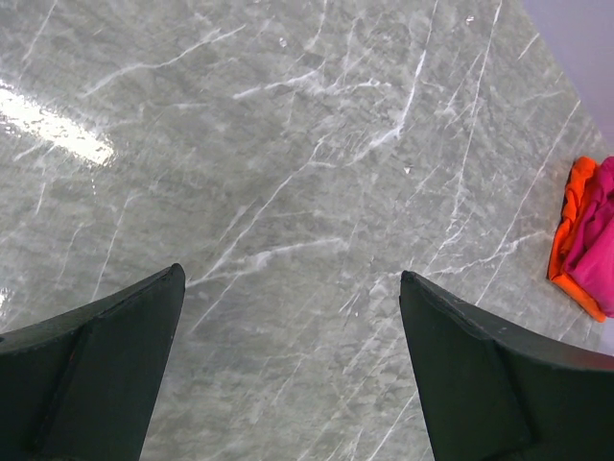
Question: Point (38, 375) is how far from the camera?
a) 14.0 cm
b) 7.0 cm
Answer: b

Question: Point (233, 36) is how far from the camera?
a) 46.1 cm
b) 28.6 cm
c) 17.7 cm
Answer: b

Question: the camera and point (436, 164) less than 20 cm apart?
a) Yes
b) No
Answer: b

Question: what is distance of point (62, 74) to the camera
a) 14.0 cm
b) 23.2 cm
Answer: b

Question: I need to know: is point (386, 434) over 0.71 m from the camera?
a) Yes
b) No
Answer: b

